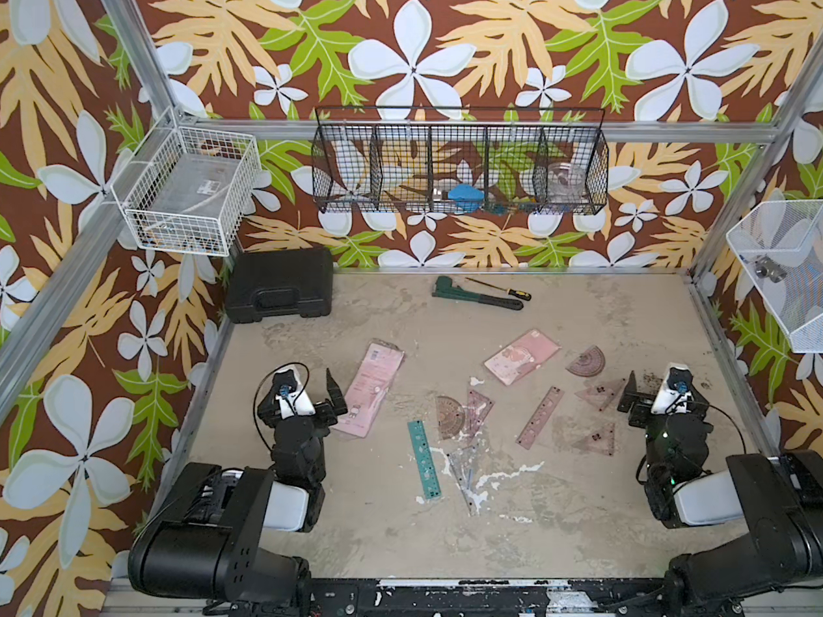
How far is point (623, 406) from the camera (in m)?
0.86
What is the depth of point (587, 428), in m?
0.96
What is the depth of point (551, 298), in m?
1.18
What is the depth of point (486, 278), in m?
1.22
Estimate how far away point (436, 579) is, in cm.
79.1
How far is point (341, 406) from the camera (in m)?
0.84
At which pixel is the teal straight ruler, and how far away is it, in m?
(418, 433), 0.950 m
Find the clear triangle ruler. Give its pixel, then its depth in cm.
(472, 463), 91.0 cm
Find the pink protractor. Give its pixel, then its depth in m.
(450, 413), 0.979 m
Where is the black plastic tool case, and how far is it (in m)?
(291, 282), 1.188 m
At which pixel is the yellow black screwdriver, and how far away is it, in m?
(525, 296), 1.162 m
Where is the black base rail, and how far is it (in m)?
(268, 607), 0.690 m
